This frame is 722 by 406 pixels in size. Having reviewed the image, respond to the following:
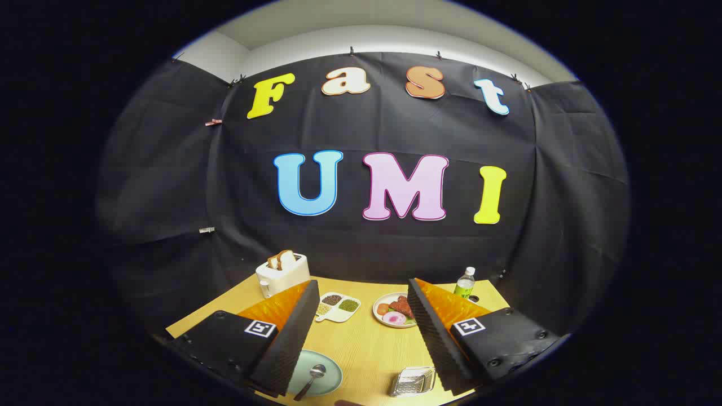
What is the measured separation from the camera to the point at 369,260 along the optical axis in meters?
0.840

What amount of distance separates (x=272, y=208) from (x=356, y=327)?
717 mm

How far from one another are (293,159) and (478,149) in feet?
2.854

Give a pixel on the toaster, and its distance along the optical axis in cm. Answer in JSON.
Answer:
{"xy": [281, 275], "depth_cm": 55.0}

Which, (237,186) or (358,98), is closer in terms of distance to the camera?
(358,98)

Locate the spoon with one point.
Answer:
(315, 374)

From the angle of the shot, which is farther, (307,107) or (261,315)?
(307,107)

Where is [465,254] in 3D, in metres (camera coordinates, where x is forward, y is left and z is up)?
(0.800, -0.499, -0.251)

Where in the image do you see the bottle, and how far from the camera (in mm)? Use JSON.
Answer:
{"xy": [464, 284], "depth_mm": 481}

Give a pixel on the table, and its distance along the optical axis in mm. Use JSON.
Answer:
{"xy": [361, 343], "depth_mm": 394}

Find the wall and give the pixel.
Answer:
(170, 186)

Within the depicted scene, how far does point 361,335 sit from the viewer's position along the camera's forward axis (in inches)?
16.97

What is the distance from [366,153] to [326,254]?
567mm

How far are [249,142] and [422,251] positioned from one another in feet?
3.582

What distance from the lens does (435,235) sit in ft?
2.609

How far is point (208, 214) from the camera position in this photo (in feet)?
2.701

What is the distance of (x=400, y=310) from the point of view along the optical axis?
1.733 ft

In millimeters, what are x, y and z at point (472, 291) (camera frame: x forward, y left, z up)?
(620, -460, -398)

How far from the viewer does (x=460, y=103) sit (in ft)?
2.200

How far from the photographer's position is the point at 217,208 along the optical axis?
85.8 centimetres

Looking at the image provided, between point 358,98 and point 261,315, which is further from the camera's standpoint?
point 358,98

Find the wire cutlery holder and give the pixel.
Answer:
(414,382)

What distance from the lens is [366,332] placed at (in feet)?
1.463
